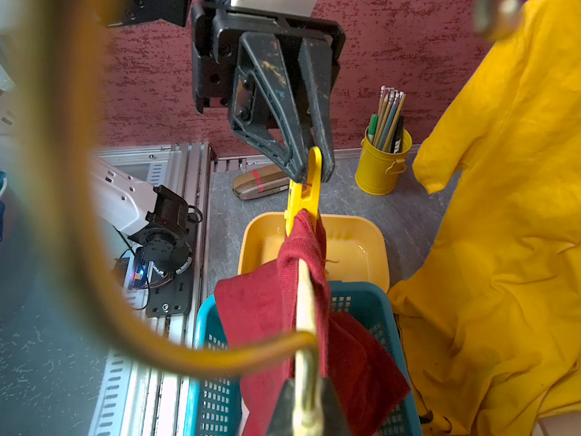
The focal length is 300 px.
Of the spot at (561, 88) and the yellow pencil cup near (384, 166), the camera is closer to the spot at (561, 88).
